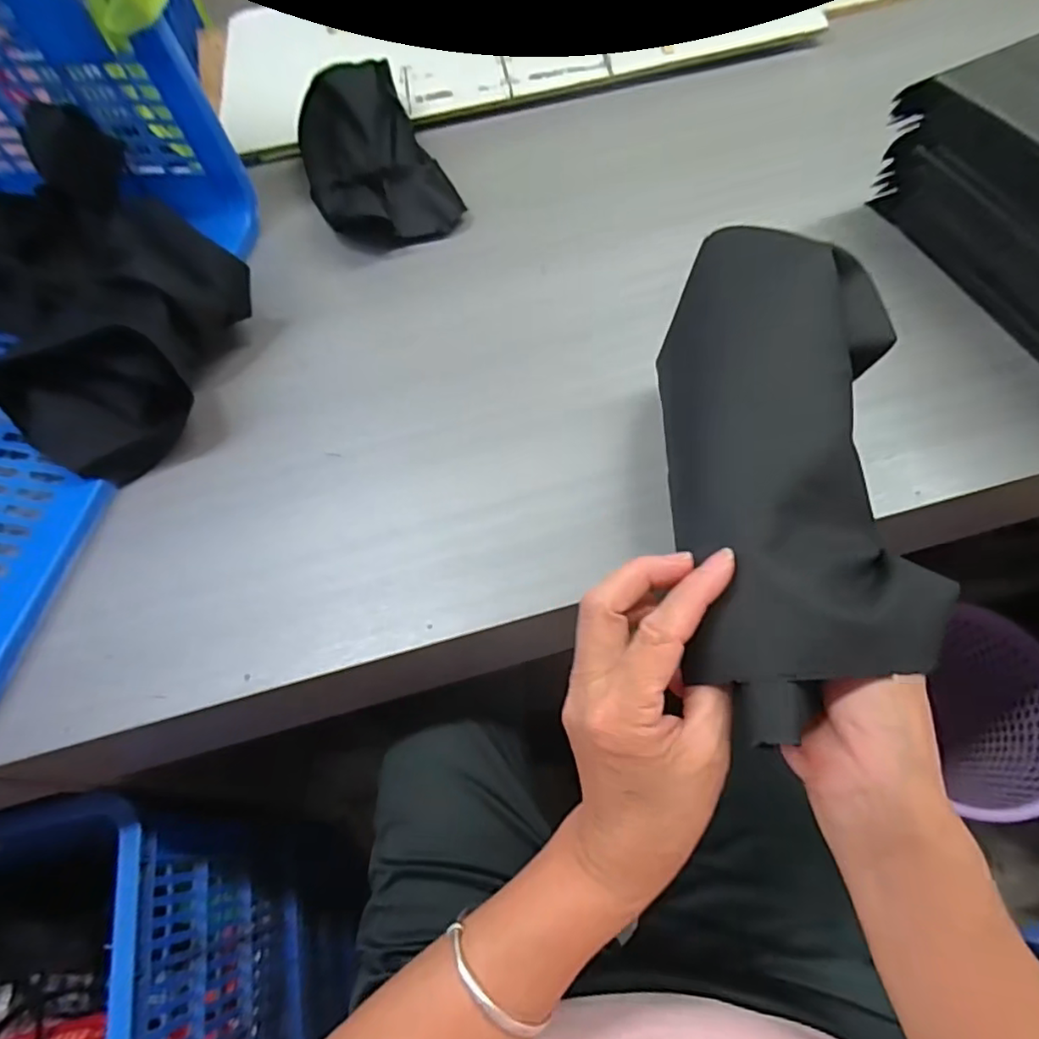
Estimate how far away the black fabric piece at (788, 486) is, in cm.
32.2
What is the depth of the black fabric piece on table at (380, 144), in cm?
59.2
